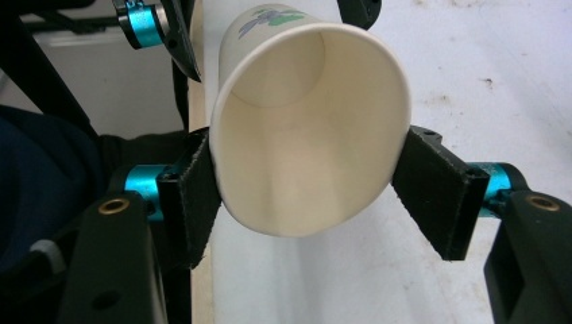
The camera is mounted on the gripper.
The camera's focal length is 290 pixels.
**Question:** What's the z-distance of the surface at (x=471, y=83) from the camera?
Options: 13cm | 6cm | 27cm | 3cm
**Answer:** 27cm

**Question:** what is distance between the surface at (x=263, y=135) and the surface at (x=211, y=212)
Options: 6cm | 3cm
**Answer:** 6cm

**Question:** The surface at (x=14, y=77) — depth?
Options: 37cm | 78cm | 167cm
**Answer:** 37cm

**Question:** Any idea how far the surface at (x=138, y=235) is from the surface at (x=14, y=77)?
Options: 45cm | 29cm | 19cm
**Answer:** 45cm

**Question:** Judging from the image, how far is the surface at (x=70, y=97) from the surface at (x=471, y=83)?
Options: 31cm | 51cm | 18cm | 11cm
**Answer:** 51cm

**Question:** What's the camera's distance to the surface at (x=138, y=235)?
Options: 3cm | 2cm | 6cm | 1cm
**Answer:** 6cm

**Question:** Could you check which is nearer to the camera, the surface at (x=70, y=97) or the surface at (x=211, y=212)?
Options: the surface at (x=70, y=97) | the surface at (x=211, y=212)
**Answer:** the surface at (x=211, y=212)

